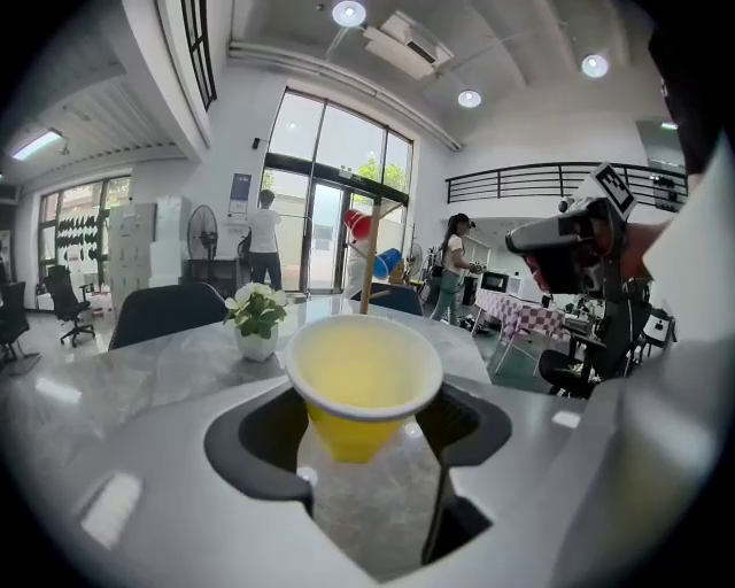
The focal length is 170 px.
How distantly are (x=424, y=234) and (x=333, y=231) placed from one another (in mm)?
2517

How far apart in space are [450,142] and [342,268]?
5083 mm

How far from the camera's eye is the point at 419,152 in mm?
3891

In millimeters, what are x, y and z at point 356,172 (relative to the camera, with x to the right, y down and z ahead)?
(-117, -2674, 3503)

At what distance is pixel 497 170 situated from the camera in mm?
3199

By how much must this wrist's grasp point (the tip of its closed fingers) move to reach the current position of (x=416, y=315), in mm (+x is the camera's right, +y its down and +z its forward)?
(227, 55, 615)

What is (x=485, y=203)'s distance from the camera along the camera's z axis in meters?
3.681

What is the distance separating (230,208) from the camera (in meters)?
2.256

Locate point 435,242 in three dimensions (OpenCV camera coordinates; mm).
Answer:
(2204, -1413, 4837)

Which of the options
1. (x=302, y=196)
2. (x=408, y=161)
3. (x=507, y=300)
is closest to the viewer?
(x=507, y=300)

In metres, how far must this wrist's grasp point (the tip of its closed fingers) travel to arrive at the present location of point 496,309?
2.199

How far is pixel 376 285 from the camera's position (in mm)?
928

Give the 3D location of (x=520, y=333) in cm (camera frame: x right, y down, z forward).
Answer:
(147.1, 40.3, 124.8)

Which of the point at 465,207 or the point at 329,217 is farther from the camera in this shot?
the point at 465,207

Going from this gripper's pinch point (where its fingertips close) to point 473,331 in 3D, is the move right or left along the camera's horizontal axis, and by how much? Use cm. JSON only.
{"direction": "right", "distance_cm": 168.9}

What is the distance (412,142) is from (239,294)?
233.24 inches

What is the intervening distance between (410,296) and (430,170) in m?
5.104

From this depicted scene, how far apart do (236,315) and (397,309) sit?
679mm

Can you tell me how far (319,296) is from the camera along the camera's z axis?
3625mm

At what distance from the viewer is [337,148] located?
3.138 metres

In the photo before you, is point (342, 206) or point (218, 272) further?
point (342, 206)

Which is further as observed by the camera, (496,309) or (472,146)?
(472,146)

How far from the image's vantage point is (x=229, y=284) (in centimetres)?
235.9

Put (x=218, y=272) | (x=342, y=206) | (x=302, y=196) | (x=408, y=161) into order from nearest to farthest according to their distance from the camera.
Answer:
(x=218, y=272) < (x=302, y=196) < (x=342, y=206) < (x=408, y=161)

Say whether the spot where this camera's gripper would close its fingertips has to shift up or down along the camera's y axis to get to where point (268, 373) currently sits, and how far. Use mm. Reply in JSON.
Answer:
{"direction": "down", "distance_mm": 100}

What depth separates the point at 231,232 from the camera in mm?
2357

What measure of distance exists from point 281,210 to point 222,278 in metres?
1.611
